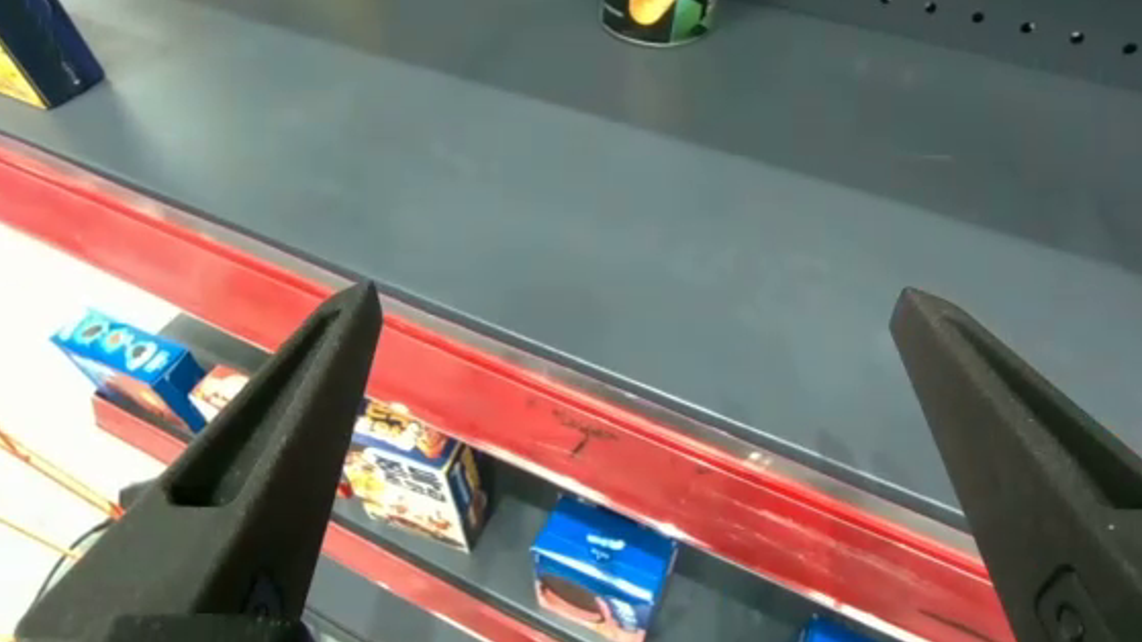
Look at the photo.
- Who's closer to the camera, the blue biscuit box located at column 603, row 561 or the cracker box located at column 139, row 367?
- The closer one is the blue biscuit box.
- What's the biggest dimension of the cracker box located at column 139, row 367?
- About 13.9 centimetres.
